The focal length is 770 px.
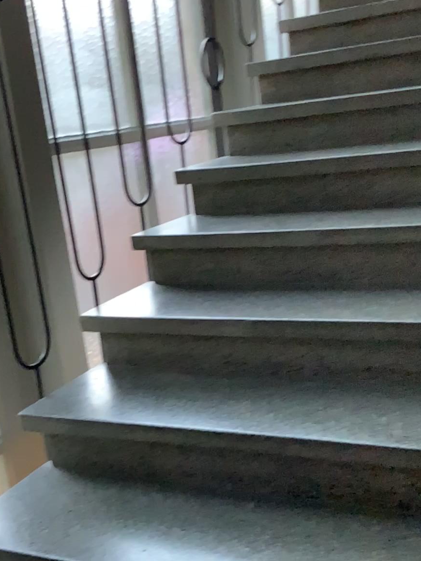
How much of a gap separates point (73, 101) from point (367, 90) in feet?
3.55

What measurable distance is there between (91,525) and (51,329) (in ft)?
3.04

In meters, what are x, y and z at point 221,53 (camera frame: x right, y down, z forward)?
(0.04, -0.83, 2.87)

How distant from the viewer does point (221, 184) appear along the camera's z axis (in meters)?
2.49

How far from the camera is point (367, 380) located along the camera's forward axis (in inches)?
70.5

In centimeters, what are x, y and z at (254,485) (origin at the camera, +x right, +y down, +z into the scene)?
(10, 44, 165)

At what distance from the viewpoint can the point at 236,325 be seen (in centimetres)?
189

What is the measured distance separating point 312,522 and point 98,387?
690mm

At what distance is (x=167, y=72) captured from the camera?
8.47ft

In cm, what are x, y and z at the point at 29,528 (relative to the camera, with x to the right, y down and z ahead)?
(-39, 53, 161)

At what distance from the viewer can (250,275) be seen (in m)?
2.23

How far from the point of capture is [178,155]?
10.00ft

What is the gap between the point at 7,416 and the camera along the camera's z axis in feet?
7.79

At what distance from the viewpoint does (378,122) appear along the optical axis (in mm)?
2578

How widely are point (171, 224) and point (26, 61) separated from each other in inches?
26.5

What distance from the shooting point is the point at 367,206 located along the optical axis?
217 centimetres
